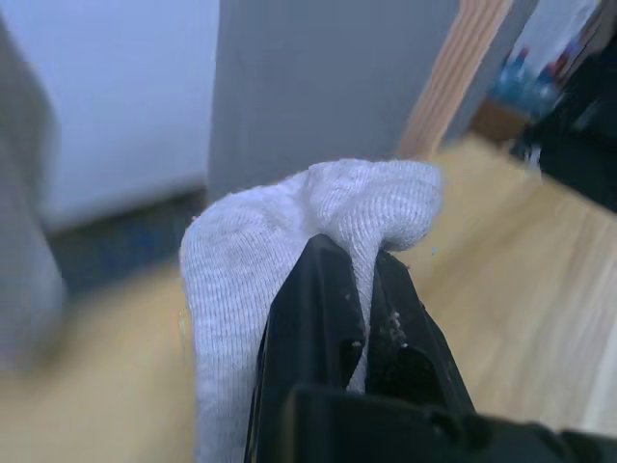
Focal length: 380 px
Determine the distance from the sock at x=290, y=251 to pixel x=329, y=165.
3.9 centimetres.
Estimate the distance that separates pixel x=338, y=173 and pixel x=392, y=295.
5.9 centimetres.
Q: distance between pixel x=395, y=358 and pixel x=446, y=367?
0.9 centimetres.
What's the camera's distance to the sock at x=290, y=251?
10.2 centimetres.
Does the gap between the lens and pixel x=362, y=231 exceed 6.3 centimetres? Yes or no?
Yes.
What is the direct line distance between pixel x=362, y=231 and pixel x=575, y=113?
104.6 centimetres.
